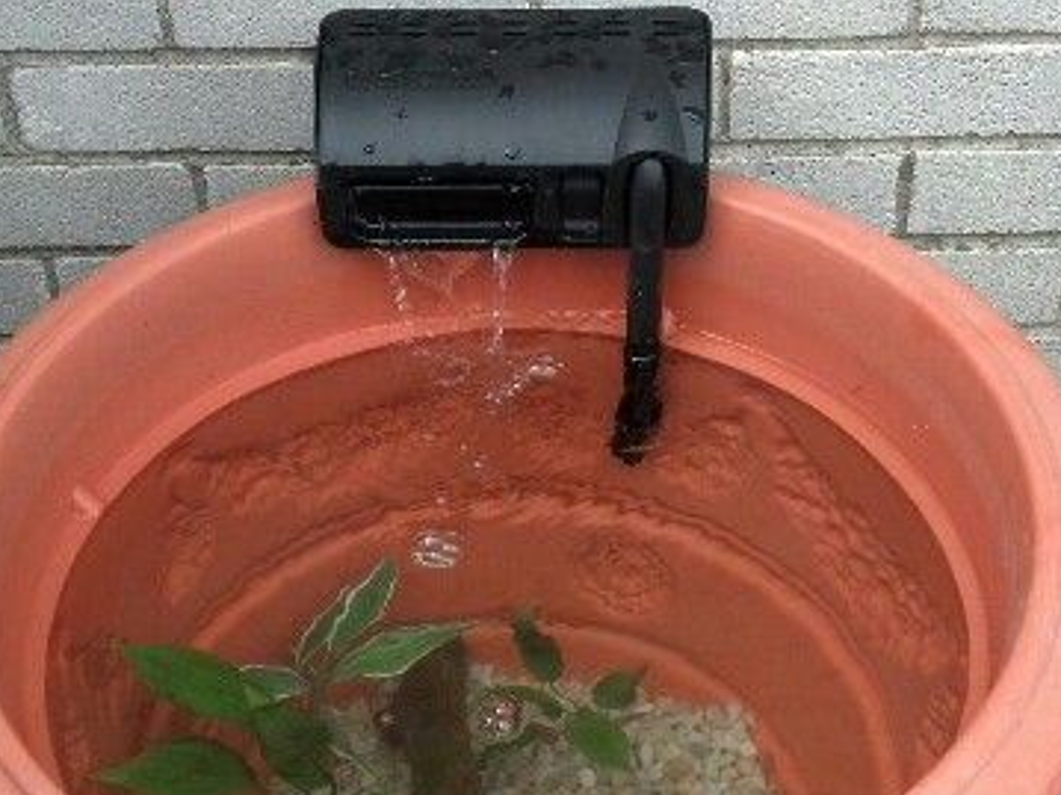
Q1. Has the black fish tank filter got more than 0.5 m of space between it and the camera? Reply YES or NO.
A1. YES

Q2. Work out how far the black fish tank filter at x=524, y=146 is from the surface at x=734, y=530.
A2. The distance is about 0.27 m.

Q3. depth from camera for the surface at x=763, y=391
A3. 1.39 m or so.

